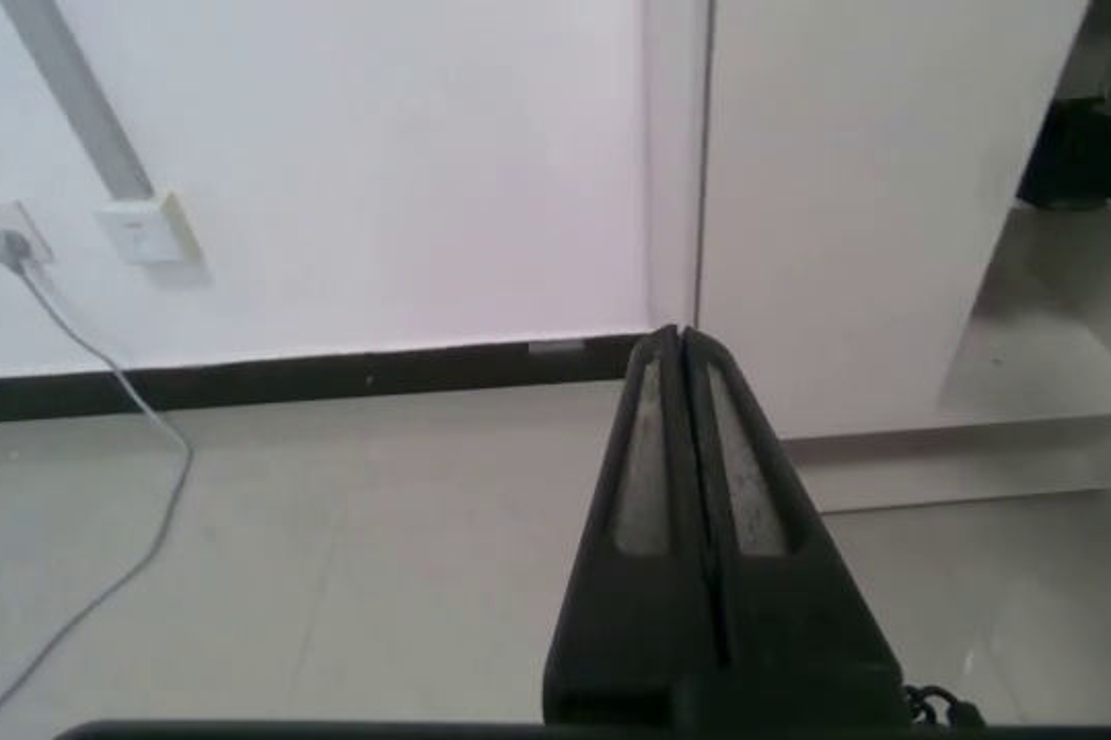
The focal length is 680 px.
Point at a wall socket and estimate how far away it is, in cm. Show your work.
Location: (147, 227)
Endpoints: (142, 199), (152, 264)
Size in the image = √((152 - 142)² + (264 - 199)²) = 66 px
Real size ≈ 6.3 cm
Depth = focal length × real size / size in the image = 680 × 6.3 / 66 = 64.9 cm
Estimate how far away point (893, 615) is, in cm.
58.6
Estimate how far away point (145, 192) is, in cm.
62.0
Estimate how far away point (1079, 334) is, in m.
0.65
